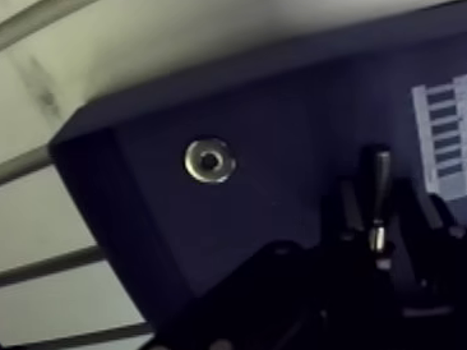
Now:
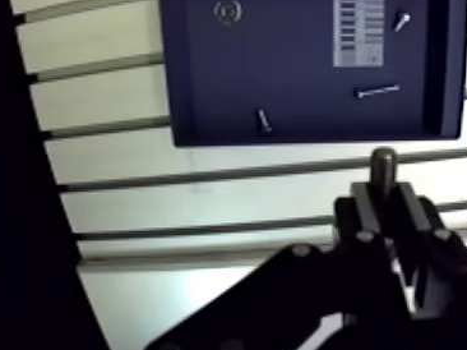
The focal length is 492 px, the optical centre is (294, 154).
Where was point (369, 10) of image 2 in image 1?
out of view
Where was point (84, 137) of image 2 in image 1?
[61, 349]
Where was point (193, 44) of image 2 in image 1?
[165, 224]
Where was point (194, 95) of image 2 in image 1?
[196, 294]
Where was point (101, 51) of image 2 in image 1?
[29, 249]
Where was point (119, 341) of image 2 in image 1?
out of view
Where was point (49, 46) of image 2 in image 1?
out of view
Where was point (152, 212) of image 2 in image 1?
out of view
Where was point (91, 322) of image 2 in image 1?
out of view
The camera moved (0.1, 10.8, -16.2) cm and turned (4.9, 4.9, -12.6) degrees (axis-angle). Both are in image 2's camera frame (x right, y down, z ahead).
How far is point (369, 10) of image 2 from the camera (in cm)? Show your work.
In image 1: out of view, so can't triangulate
Estimated depth ≈ 33.2 cm
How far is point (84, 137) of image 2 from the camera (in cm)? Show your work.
In image 1: (61, 349)
Lens distortion: too large to triangulate
Estimated depth ≈ 37.4 cm
